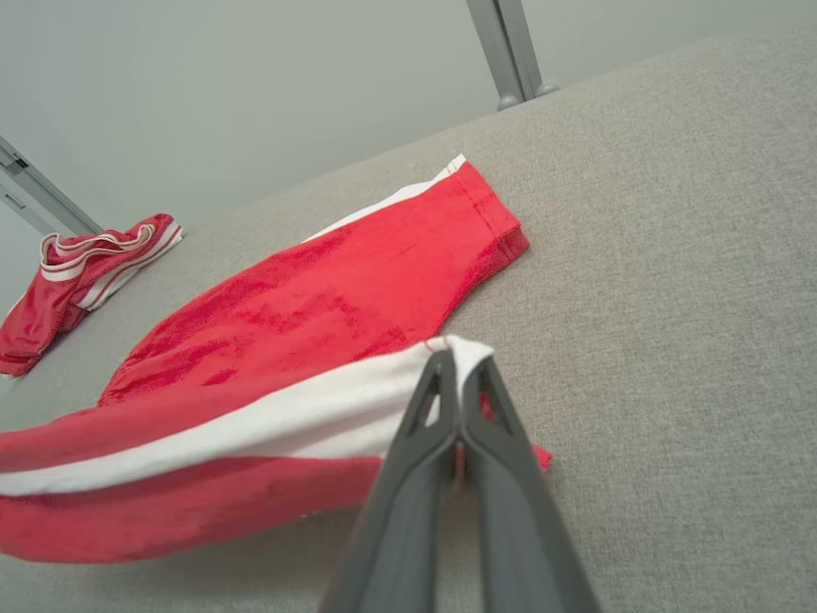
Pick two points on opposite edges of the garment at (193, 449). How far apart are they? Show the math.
Real size ≈ 30.4 cm
Edges: (16, 554), (511, 262)
Size in the image = sqrt((511 - 16)^2 + (554 - 262)^2) = 575 px
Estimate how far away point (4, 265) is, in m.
0.890
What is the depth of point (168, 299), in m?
0.484
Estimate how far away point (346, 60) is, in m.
0.784
